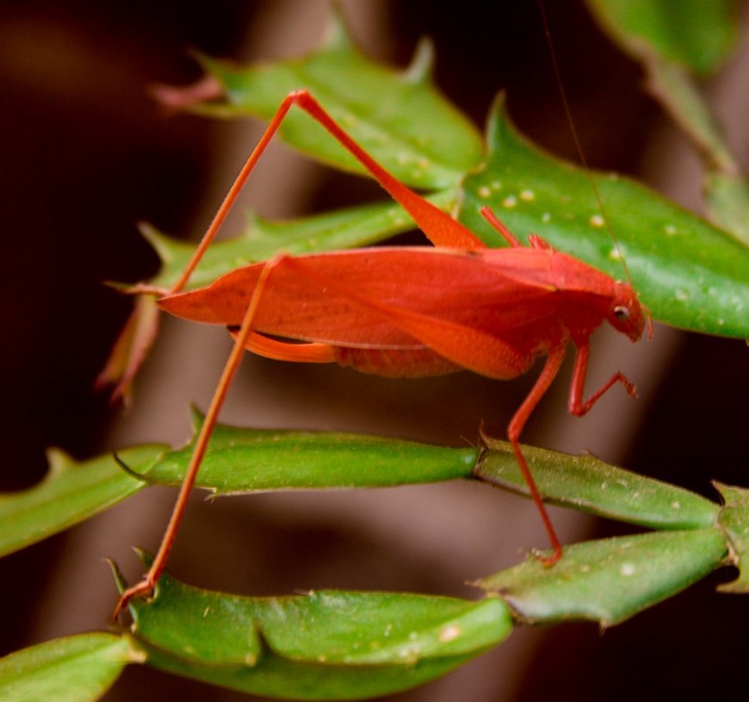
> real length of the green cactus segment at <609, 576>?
24 mm.
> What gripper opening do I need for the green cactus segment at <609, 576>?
8 mm.
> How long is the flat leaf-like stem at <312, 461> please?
36 mm.
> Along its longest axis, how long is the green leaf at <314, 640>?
35 mm.
